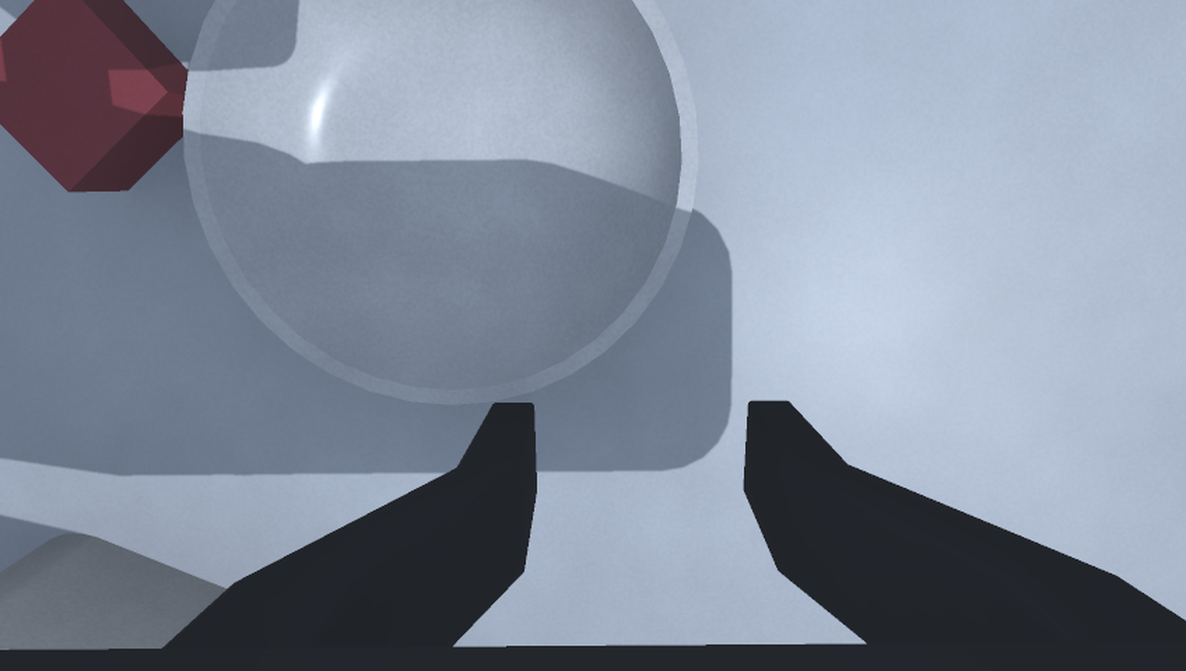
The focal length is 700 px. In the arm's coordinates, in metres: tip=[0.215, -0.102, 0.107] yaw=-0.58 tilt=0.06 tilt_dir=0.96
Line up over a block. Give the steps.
Block: at (90, 92)
Going straight down, the gripper lands at: (633, 406)
Error right in the picture ≈ -0.099 m
Error up in the picture ≈ 0.067 m
Picture right, in the arm's axes = (cos(yaw), sin(yaw)) = (cos(-0.58), sin(-0.58)) = (0.836, -0.548)
Picture up, in the arm's axes = (-sin(yaw), cos(yaw)) = (0.548, 0.836)
Move = error right × picture right + error up × picture up = -0.099 × (0.836, -0.548) + 0.067 × (0.548, 0.836) = (-0.046, 0.110) m
Target = tip + move = (0.215, -0.102) + (-0.046, 0.110) = (0.169, 0.008) m
Distance to move = √((-0.046)² + 0.110²) = 0.119 m
Already lined up (within 0.02 m)? 0.119 ≥ 0.02, so no
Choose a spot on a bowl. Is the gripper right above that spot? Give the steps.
Bowl: at (442, 181)
Going straight down, the gripper lands at: (633, 406)
Error right in the picture ≈ -0.039 m
Error up in the picture ≈ 0.050 m
Picture right, in the arm's axes = (cos(yaw), sin(yaw)) = (cos(-0.58), sin(-0.58)) = (0.836, -0.548)
Picture up, in the arm's axes = (-sin(yaw), cos(yaw)) = (0.548, 0.836)
Move = error right × picture right + error up × picture up = -0.039 × (0.836, -0.548) + 0.050 × (0.548, 0.836) = (-0.005, 0.063) m
Target = tip + move = (0.215, -0.102) + (-0.005, 0.063) = (0.210, -0.039) m
Distance to move = √((-0.005)² + 0.063²) = 0.063 m
Lined up (within 0.02 m)? 0.063 ≥ 0.02, so no
